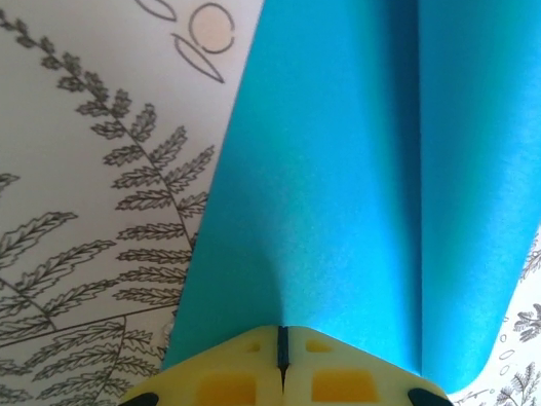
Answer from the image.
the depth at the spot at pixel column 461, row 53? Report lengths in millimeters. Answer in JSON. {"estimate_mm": 74}
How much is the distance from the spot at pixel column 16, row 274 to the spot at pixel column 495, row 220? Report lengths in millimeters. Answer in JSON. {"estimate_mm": 96}
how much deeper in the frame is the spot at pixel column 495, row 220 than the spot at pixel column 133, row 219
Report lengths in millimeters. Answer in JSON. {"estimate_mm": 23}
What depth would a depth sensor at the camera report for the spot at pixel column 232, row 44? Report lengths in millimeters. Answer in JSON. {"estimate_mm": 64}
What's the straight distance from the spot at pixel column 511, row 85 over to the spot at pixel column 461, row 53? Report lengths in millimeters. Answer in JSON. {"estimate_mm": 11}
